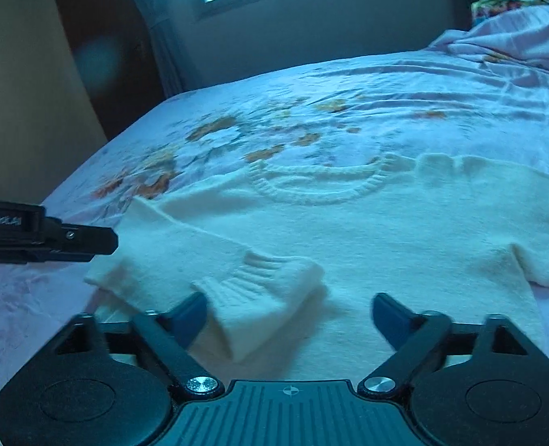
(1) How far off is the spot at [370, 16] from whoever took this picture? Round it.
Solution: 138 cm or so.
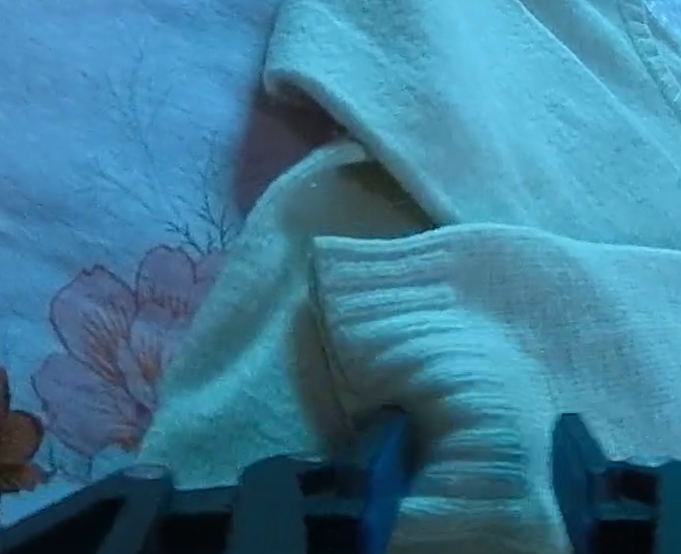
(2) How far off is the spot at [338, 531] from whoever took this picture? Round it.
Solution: 10 cm or so.
